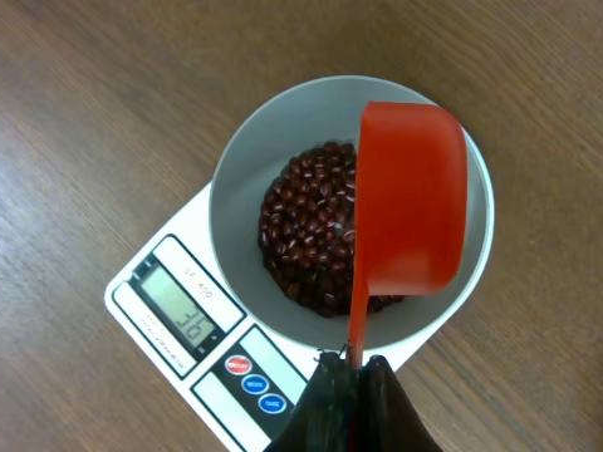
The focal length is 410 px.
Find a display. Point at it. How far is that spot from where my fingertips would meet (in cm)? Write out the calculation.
Where the fingertips would meet: pixel (360, 375), depth ≈ 9.5 cm
Display: pixel (172, 300), depth ≈ 23.8 cm
Ahead = object depth - fingertip depth = 23.8 - 9.5 = 14.3 cm
Right of the fingertips ≈ -11.0 cm
Down from the fingertips ≈ 0.9 cm
Straight-line distance = √(ahead² + right² + down²) = √(14.3² + (-11.0)² + 0.9²) = 18.1 cm
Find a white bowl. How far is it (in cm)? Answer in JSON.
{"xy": [309, 114], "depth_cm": 19.8}
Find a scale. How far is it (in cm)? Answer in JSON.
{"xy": [236, 369], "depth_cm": 23.2}
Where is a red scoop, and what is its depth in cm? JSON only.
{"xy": [412, 150], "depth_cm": 9.7}
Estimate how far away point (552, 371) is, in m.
0.244
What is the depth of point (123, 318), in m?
0.241
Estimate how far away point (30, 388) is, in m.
0.251
